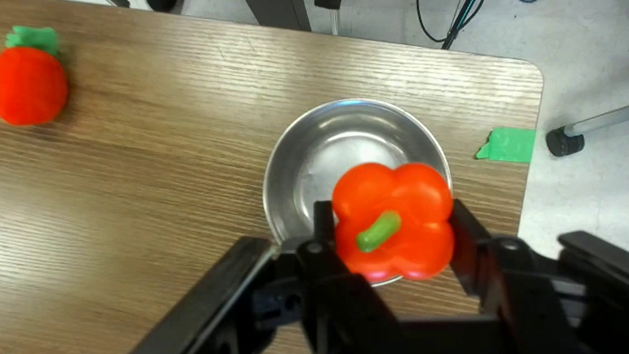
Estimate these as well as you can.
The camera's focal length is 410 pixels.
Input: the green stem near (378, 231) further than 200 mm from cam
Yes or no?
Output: no
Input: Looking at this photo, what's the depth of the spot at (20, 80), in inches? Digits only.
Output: 11.5
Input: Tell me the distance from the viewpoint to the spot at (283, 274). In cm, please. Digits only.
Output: 12.0
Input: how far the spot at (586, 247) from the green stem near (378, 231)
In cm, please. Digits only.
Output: 6.4
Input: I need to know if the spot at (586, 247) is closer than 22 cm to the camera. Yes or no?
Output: yes
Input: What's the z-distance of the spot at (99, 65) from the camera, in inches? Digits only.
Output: 12.8
